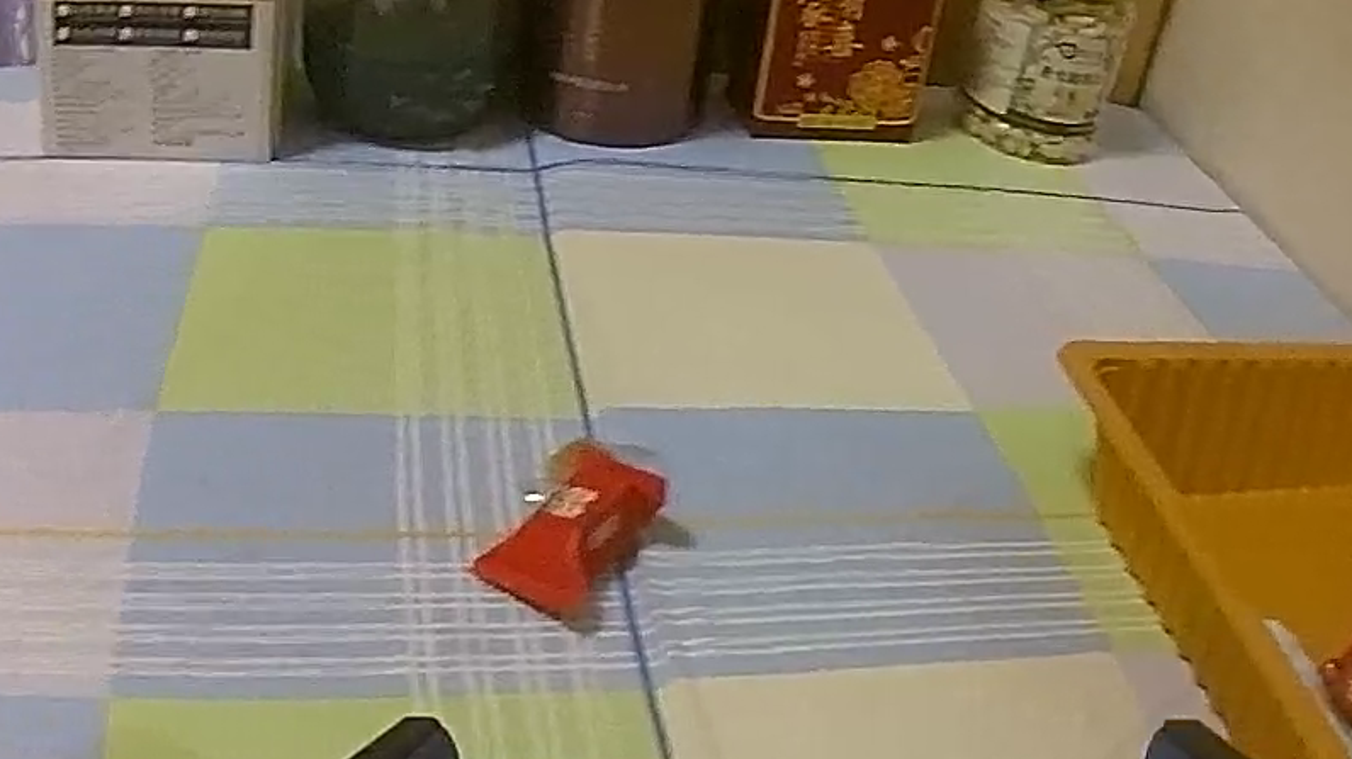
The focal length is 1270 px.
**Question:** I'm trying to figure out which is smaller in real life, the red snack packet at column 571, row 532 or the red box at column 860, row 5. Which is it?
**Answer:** the red snack packet

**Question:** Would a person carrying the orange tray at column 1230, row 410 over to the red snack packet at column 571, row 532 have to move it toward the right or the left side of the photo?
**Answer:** left

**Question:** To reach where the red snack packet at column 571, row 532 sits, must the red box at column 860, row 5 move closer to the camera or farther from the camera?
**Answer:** closer

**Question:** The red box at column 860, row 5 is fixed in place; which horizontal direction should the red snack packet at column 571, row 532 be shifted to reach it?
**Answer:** right

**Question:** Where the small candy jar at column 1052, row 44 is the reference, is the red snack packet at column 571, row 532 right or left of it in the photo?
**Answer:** left

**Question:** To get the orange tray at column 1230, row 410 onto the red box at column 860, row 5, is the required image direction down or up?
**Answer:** up

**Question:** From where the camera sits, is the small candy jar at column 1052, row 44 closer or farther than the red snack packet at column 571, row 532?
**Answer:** farther

